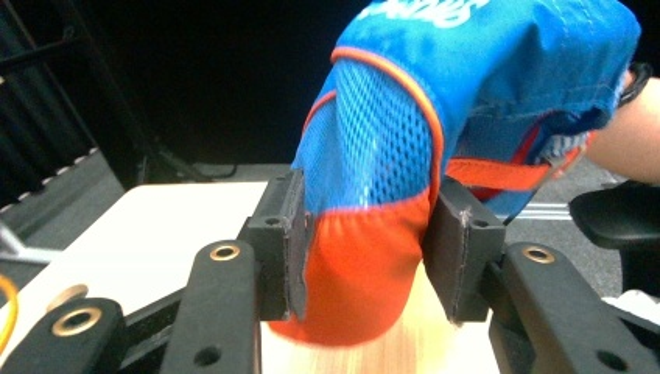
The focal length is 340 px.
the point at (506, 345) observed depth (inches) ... 3
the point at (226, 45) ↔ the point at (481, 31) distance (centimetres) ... 115
